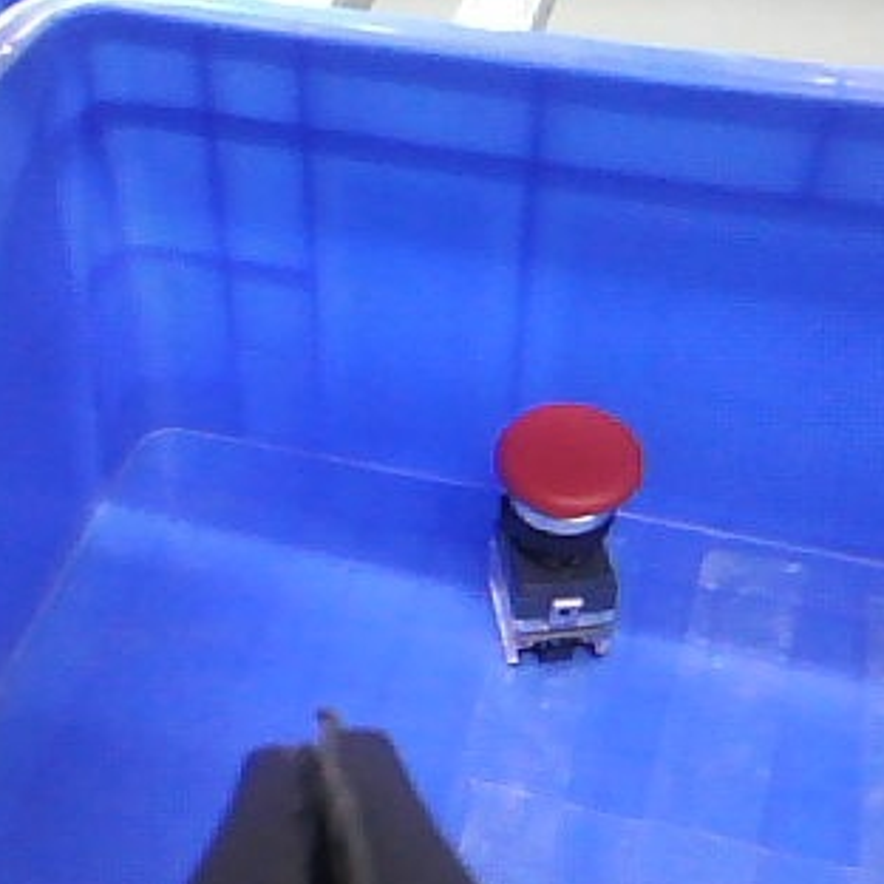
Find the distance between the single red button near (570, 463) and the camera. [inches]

It's 13.8 in away.

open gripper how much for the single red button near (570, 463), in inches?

roughly 1.5 in

